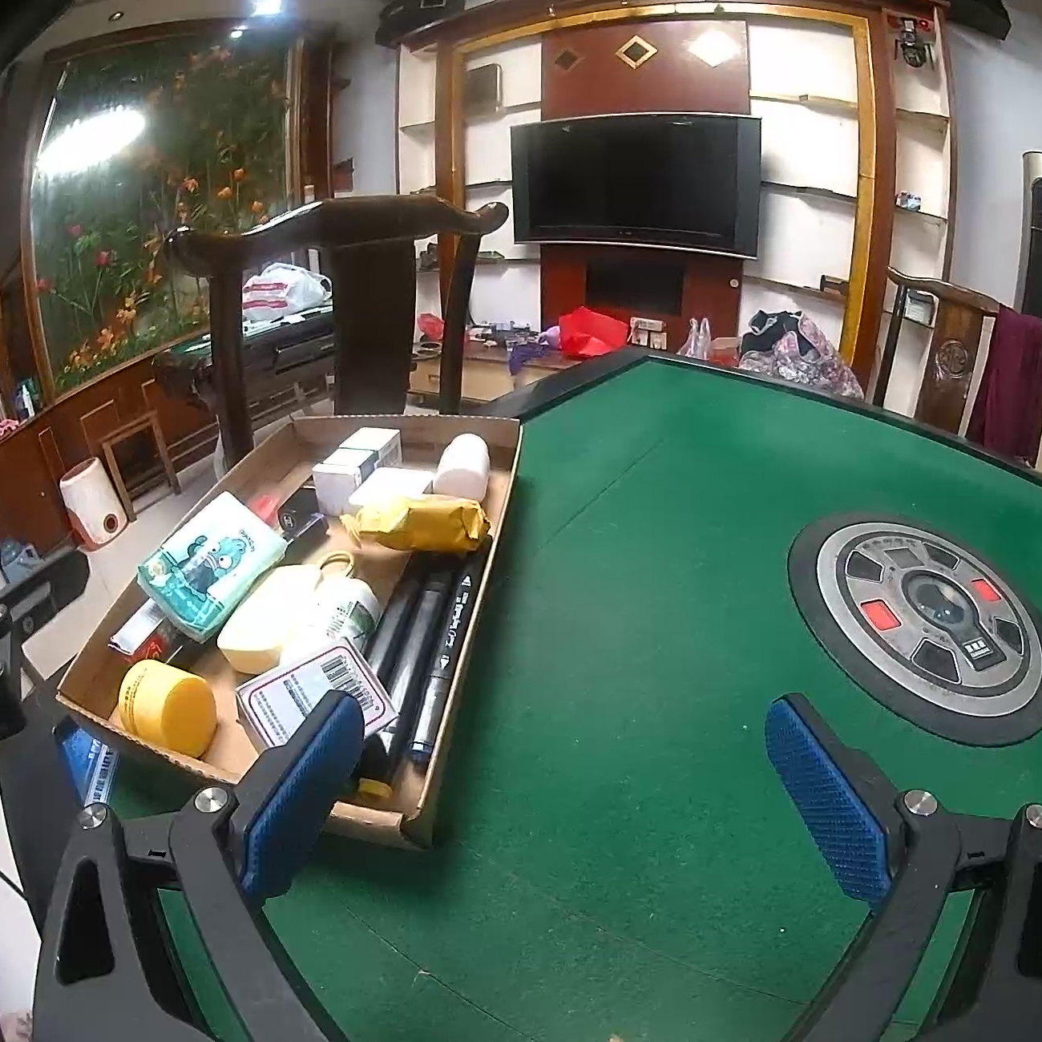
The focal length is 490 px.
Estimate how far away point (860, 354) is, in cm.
171.1
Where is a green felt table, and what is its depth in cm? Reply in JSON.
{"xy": [652, 642], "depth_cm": 24.1}
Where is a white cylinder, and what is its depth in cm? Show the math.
Pixel: (464, 466)
Endpoints: (440, 460), (490, 473)
Size in pixels = sqrt((490 - 440)**2 + (473 - 460)**2) = 52 px
True size ~ 3.4 cm
Distance from the camera = focal length * true size / size in pixels = 490 * 3.4 / 52 = 32.0 cm
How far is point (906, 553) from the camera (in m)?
0.300
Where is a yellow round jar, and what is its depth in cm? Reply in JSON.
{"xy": [167, 706], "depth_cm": 14.2}
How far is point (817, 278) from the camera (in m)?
1.705
